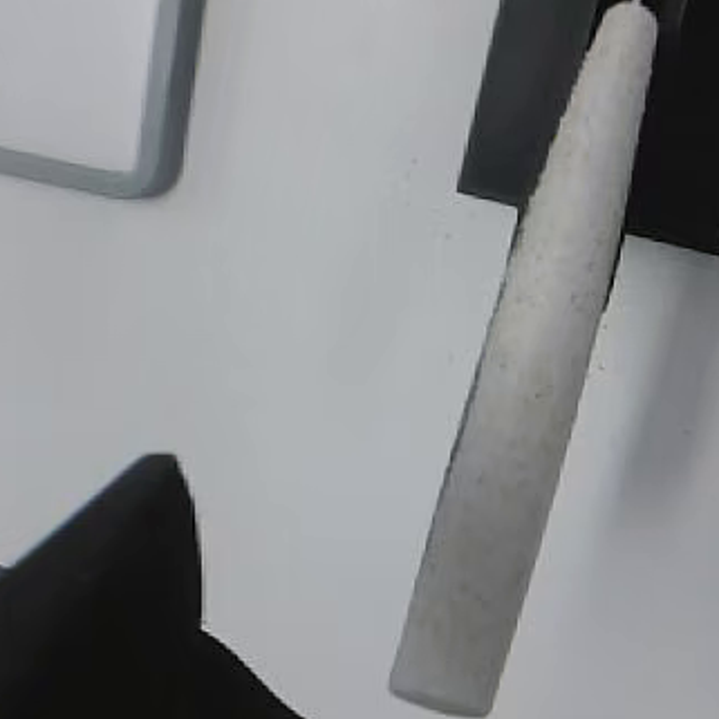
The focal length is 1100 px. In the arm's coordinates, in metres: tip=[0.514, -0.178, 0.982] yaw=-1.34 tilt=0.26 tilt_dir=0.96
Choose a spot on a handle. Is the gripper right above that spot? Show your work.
Handle: at (525, 375)
Spot straight below the gripper: (532, 384)
Offset right in the picture: about -0.001 m
Offset up in the picture: about 0.001 m
Picture right, in the arm's axes = (cos(yaw), sin(yaw)) = (cos(-1.34), sin(-1.34)) = (0.229, -0.973)
Picture up, in the arm's axes = (-sin(yaw), cos(yaw)) = (0.973, 0.229)
Move = offset right * picture right + offset up * picture up = -0.001 * (0.229, -0.973) + 0.001 * (0.973, 0.229) = (0.001, 0.001) m
Target = tip + move = (0.514, -0.178) + (0.001, 0.001) = (0.515, -0.177) m
Length of the move = sqrt(0.001^2 + 0.001^2) = 0.001 m
Lined up (within 0.02 m)? 0.001 < 0.02, so yes
